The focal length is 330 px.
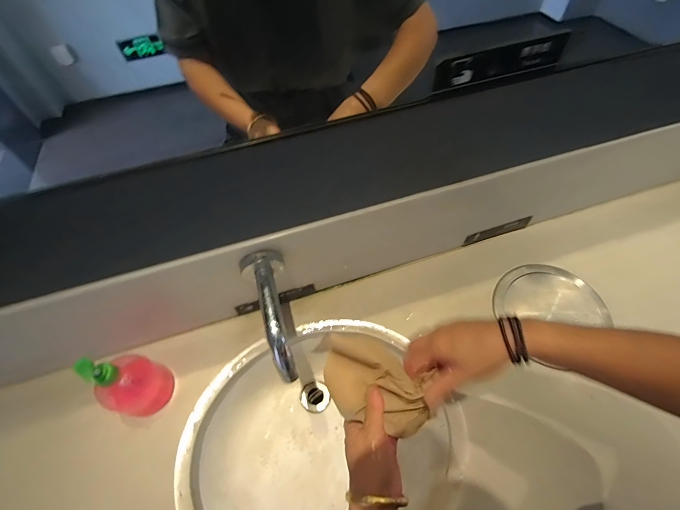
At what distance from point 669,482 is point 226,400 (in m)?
0.687

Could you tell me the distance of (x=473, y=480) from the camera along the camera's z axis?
1.586 ft

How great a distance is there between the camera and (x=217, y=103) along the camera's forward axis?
65.8 centimetres

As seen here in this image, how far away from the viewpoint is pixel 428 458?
1.849 ft

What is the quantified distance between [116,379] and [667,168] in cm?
149.6

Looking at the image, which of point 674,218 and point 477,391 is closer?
point 477,391

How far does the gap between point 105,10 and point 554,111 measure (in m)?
2.412

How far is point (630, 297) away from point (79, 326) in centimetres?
108.7

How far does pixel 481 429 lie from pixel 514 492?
0.085m

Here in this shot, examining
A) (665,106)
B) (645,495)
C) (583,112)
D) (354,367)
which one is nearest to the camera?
(354,367)

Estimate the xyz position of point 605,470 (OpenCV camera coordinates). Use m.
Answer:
(0.378, 0.308, 0.472)

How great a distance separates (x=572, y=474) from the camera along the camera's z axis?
47.4 cm

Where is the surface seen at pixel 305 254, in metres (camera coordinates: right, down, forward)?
(-0.058, 0.000, 0.564)

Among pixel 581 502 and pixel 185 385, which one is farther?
pixel 185 385

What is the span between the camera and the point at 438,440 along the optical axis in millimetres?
572

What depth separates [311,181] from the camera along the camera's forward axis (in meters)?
0.549

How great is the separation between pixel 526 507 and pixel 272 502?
0.391 meters

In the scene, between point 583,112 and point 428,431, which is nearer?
point 428,431

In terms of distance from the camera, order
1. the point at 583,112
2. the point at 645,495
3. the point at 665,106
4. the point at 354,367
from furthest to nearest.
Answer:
the point at 583,112
the point at 665,106
the point at 645,495
the point at 354,367

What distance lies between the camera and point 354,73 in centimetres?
94.1

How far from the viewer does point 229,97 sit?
0.658m

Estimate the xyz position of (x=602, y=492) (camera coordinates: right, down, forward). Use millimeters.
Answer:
(365, 330, 460)

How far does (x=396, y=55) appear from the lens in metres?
0.563
